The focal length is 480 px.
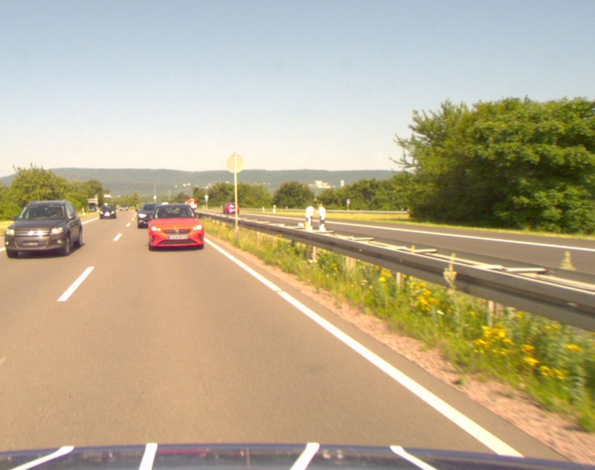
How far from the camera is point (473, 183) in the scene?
33.6 m

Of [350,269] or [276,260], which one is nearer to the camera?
[350,269]

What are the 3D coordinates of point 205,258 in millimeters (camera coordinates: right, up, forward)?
(-2707, -669, 13367)

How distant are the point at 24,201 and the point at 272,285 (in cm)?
6577

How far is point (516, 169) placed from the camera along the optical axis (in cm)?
2782

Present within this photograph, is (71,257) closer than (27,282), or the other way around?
(27,282)

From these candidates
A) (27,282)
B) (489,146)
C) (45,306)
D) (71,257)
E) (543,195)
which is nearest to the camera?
(45,306)

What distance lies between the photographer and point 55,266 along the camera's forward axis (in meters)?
11.3

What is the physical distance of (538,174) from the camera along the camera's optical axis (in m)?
28.2

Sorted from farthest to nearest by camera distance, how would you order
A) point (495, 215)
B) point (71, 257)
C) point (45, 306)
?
1. point (495, 215)
2. point (71, 257)
3. point (45, 306)

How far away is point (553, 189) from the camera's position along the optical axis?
27424 mm

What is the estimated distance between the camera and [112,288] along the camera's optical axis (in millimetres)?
8648

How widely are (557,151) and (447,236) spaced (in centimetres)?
681

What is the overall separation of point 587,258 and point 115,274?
1281cm

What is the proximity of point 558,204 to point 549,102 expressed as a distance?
950 centimetres

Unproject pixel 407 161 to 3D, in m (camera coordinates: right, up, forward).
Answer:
(9.16, 7.00, 49.43)

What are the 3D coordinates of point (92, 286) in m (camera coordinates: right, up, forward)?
(-4.12, -1.07, 8.92)

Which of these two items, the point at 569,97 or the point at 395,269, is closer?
the point at 395,269

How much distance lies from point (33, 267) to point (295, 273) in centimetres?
682

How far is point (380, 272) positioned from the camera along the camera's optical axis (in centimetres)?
750

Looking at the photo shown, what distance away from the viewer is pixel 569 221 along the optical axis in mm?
27589

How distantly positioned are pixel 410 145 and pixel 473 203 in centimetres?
1619

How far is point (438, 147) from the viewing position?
47.0 metres
